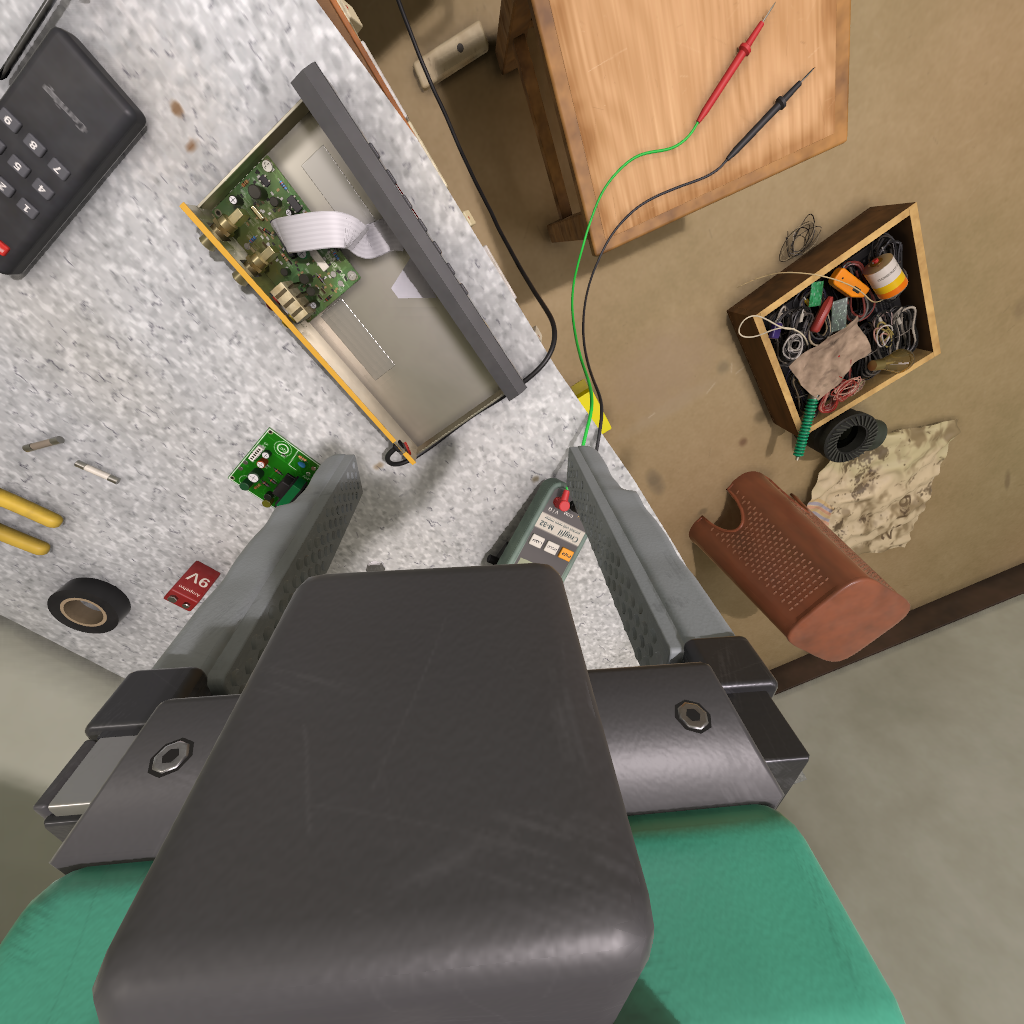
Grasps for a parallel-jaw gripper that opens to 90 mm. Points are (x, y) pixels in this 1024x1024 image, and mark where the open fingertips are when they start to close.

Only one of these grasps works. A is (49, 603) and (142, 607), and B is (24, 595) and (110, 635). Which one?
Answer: A

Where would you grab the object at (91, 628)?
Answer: [[51, 579], [134, 622]]

